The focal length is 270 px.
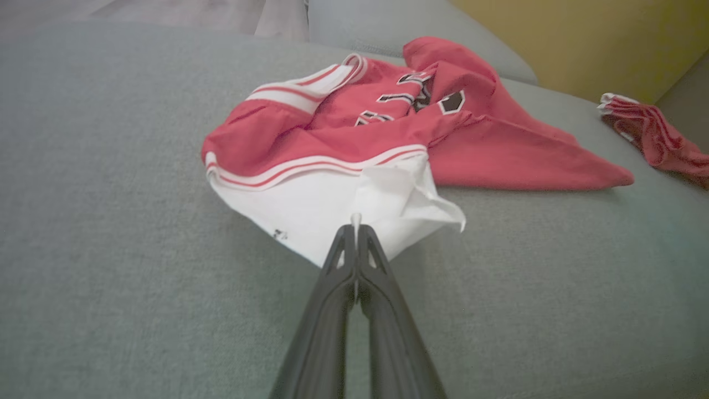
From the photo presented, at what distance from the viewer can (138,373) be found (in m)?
0.12

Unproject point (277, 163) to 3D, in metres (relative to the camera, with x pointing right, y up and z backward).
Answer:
(-0.050, 0.031, -0.175)

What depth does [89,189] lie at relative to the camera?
0.526 ft

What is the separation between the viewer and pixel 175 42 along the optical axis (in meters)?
0.30

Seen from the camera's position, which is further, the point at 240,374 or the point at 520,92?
the point at 520,92

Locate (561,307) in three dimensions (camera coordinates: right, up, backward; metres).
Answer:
(0.151, -0.070, -0.191)

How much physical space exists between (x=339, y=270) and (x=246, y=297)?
92mm

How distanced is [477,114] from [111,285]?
0.30 meters

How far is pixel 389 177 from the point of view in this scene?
6.20 inches

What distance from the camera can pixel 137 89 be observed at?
0.23m

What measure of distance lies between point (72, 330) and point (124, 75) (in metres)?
0.23

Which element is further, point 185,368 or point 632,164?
point 632,164

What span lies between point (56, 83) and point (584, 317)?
46.7 cm

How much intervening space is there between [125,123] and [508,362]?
0.32 m

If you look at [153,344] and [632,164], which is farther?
[632,164]

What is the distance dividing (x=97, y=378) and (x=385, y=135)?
0.726ft

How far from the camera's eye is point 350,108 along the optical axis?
237mm

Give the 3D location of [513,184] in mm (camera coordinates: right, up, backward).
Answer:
(141, 24, -238)

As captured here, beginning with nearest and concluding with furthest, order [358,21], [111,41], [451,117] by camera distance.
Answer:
[451,117]
[111,41]
[358,21]

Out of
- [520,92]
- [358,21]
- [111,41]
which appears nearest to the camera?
[111,41]

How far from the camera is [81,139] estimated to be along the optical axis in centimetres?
18.1

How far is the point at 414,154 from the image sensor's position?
0.19 metres

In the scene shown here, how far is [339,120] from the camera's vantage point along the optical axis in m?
0.23
